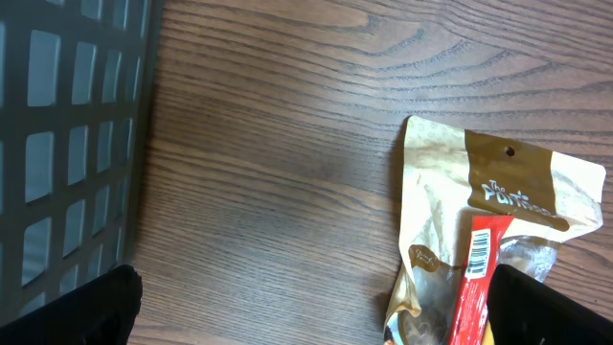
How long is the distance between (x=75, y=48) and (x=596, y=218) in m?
0.330

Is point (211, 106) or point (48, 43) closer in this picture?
point (48, 43)

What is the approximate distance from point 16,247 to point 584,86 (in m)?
0.344

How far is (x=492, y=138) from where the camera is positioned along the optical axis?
232 millimetres

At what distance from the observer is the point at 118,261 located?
0.220 m

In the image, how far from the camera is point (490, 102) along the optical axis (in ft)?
0.751

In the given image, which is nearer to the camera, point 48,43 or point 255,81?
point 48,43

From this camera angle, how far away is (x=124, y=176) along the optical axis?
20.3 cm

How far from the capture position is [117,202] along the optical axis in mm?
199

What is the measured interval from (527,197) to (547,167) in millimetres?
36

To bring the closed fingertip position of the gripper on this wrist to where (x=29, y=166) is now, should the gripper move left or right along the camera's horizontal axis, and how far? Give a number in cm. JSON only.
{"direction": "left", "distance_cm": 10.3}

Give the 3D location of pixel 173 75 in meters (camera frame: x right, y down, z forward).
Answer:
(-0.100, -0.074, 0.231)

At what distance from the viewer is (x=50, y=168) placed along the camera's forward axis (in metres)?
0.127

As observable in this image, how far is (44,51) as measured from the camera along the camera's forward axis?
0.366ft

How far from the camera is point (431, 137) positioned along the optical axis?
234 millimetres

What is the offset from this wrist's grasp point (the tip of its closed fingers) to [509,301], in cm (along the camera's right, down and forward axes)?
(5.1, -0.2, -1.9)

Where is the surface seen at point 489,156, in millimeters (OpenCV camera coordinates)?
(133, -13, 225)

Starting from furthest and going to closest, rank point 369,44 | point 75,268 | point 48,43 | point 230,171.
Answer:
point 230,171 → point 369,44 → point 75,268 → point 48,43

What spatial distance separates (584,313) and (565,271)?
9.99 inches

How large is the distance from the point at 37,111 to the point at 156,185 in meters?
0.140

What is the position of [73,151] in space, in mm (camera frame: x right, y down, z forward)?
(-106, -10, 140)

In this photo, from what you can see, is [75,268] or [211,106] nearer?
[75,268]

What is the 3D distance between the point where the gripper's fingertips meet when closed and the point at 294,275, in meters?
0.175

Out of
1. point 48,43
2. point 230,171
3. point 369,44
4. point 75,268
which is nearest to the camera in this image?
point 48,43

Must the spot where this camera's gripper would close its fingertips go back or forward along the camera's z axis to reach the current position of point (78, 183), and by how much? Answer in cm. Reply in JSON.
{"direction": "forward", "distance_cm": 5.4}

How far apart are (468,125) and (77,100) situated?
0.243m

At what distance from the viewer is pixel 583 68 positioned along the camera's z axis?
223 millimetres
